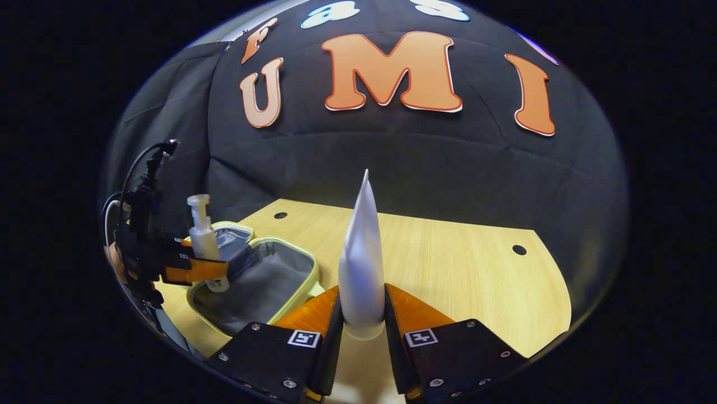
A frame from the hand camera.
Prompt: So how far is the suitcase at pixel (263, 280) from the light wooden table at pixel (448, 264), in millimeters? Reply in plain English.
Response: The estimated distance from the light wooden table at pixel (448, 264) to the suitcase at pixel (263, 280) is 441 mm.

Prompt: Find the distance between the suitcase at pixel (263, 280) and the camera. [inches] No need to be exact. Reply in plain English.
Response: The range from the camera to the suitcase at pixel (263, 280) is 13 in.

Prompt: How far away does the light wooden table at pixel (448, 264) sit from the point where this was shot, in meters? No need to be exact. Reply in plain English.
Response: The light wooden table at pixel (448, 264) appears at a camera distance of 0.39 m.

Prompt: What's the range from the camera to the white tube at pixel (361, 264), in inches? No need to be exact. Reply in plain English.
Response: The white tube at pixel (361, 264) appears at a camera distance of 4 in.

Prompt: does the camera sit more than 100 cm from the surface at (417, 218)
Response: No

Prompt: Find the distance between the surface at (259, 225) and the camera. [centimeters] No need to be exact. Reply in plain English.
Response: The surface at (259, 225) sits 59 cm from the camera.

